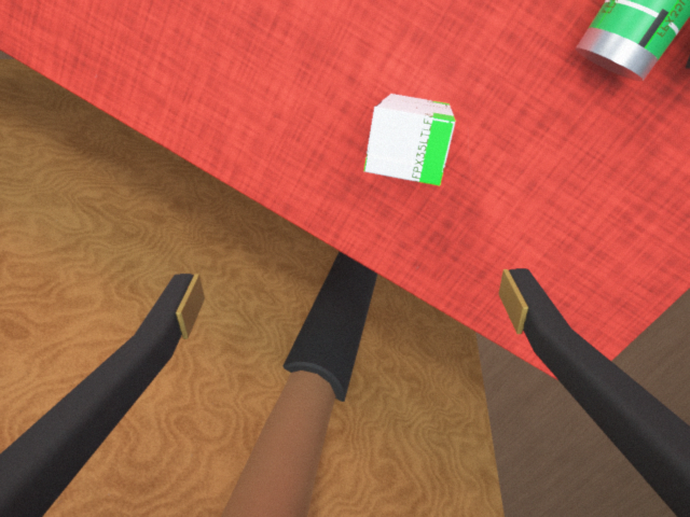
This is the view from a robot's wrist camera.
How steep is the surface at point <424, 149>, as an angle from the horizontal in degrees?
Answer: about 0 degrees
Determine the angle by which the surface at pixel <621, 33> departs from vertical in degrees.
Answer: about 64 degrees
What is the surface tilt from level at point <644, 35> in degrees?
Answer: about 2 degrees
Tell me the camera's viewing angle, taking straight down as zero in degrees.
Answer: about 25 degrees
